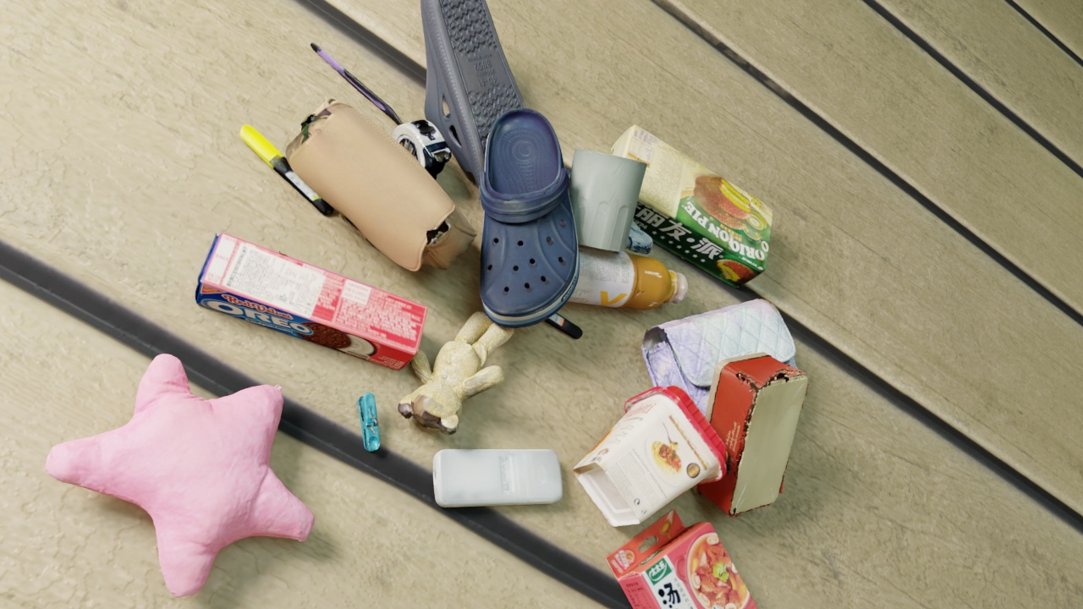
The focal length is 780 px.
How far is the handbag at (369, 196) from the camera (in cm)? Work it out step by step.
Edge pixels: (304, 120), (456, 258)
Real size: about 20.7 cm
Size in the image = sqrt((456 - 304)^2 + (258 - 120)^2) = 205 px
Distance from the camera = focal length * real size / size in the image = 780 * 20.7 / 205 = 78.8 cm
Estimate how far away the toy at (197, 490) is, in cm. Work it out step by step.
Edge pixels: (151, 361), (305, 540)
Real size: about 19.4 cm
Size in the image = sqrt((305 - 151)^2 + (540 - 361)^2) = 236 px
Distance from the camera = focal length * real size / size in the image = 780 * 19.4 / 236 = 64.1 cm
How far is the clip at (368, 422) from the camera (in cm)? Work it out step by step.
Edge pixels: (365, 392), (372, 452)
Real size: about 5.7 cm
Size in the image = sqrt((372 - 365)^2 + (452 - 392)^2) = 60 px
Distance from the camera = focal length * real size / size in the image = 780 * 5.7 / 60 = 74.1 cm
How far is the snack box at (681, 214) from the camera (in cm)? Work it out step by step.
Edge pixels: (610, 153), (769, 250)
Real size: about 24.8 cm
Size in the image = sqrt((769 - 610)^2 + (250 - 153)^2) = 186 px
Distance from the camera = focal length * real size / size in the image = 780 * 24.8 / 186 = 104.0 cm
